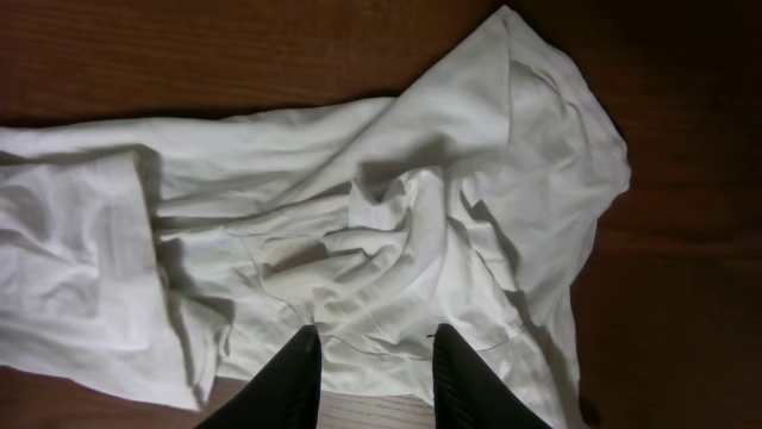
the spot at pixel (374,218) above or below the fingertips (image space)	above
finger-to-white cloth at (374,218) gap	15.9 cm
